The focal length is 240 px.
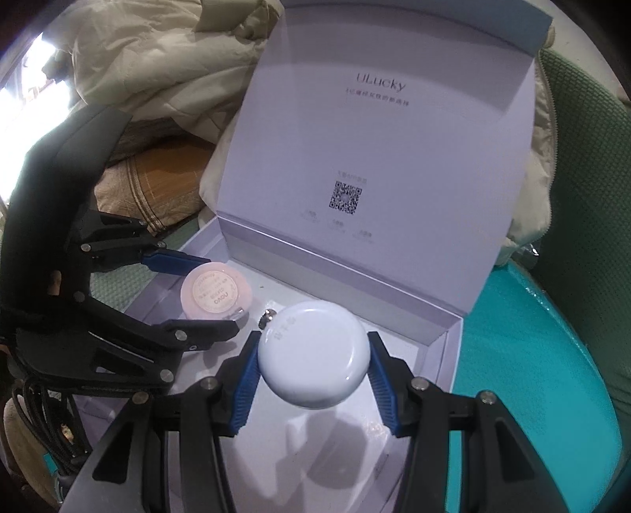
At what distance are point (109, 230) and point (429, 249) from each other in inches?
8.26

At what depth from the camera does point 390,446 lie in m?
0.135

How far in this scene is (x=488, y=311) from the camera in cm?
20.6

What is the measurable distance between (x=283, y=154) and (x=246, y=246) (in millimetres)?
86

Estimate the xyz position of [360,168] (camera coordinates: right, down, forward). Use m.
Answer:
(0.030, -0.067, 0.144)

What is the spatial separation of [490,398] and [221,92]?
290 millimetres

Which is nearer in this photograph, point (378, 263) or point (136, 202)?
point (378, 263)

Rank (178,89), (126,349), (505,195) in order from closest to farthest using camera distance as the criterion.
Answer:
1. (126,349)
2. (505,195)
3. (178,89)

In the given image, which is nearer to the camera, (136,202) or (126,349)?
(126,349)

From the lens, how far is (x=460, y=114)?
0.357ft

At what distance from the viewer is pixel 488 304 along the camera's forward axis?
0.691 feet

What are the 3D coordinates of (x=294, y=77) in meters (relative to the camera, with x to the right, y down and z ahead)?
(-0.014, -0.146, 0.138)

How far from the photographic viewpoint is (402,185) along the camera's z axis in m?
0.138

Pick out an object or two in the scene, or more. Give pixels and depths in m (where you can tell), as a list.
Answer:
- white case (314, 353): 0.096 m
- open lid (379, 138): 0.134 m
- green cushion (584, 178)

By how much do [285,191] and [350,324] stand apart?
109mm

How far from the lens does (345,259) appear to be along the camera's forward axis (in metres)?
0.167

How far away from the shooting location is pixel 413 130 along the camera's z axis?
0.407 feet

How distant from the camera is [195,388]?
7.1 centimetres
